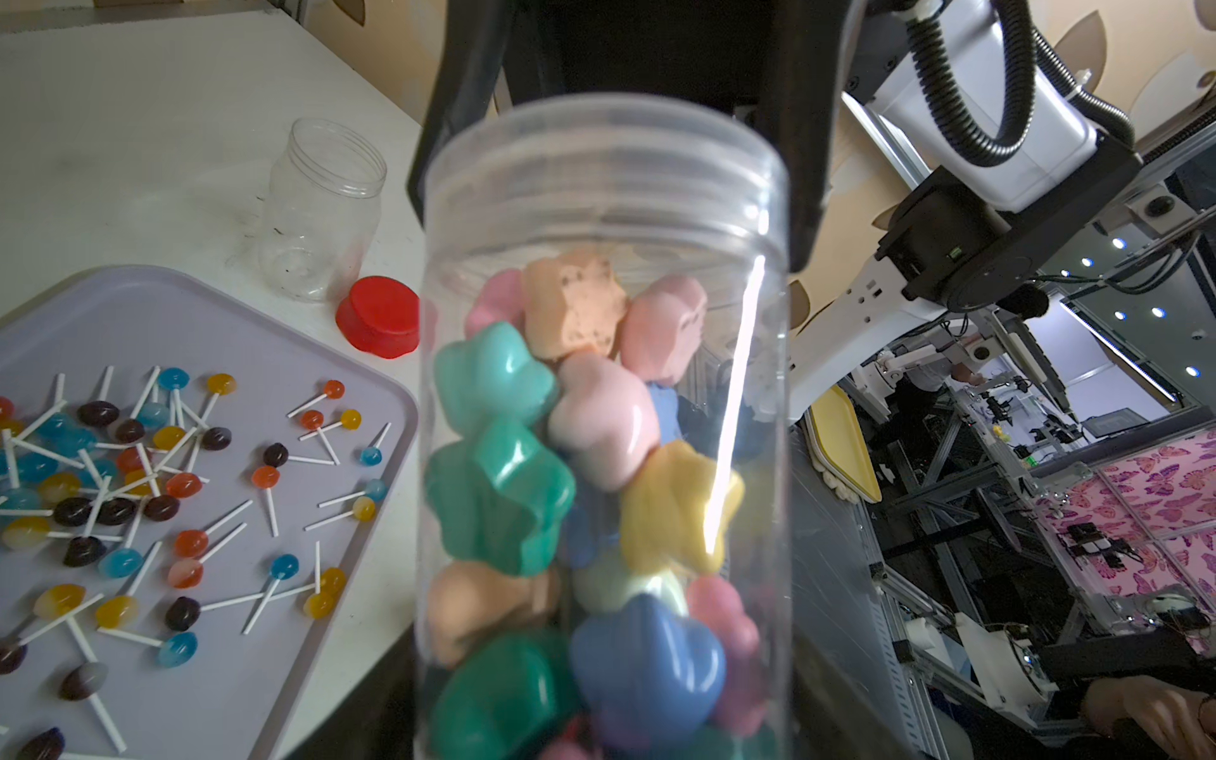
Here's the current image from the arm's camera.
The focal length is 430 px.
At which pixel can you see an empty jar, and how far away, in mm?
(321, 204), 308 millimeters
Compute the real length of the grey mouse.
grey mouse not visible
